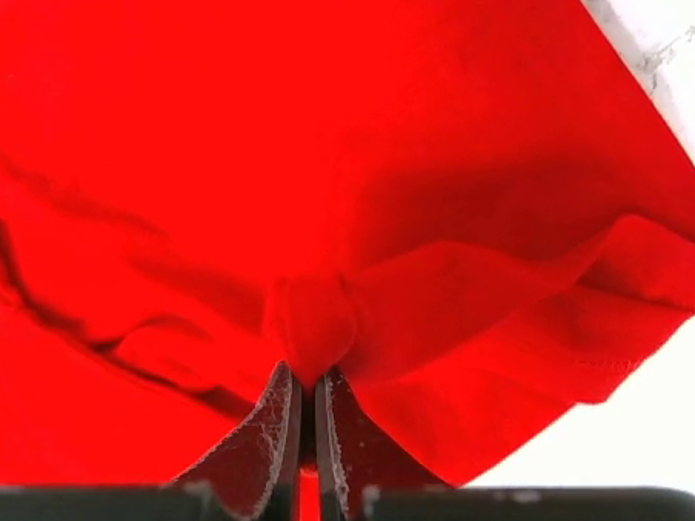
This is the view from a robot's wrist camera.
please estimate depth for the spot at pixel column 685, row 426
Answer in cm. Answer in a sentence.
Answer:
Along the camera's viewing axis, the spot at pixel column 685, row 426 is 18.2 centimeters out.
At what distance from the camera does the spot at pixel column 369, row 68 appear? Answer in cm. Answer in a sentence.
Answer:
From the lens, the spot at pixel column 369, row 68 is about 19.2 centimeters away.
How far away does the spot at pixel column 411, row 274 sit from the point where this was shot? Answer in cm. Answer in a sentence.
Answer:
In camera coordinates, the spot at pixel column 411, row 274 has a depth of 16.1 centimeters.
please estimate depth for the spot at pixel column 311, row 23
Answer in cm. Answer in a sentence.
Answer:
From the viewpoint of this photo, the spot at pixel column 311, row 23 is 19.6 centimeters away.
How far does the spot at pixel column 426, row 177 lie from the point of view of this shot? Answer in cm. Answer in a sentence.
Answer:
In camera coordinates, the spot at pixel column 426, row 177 has a depth of 18.9 centimeters.
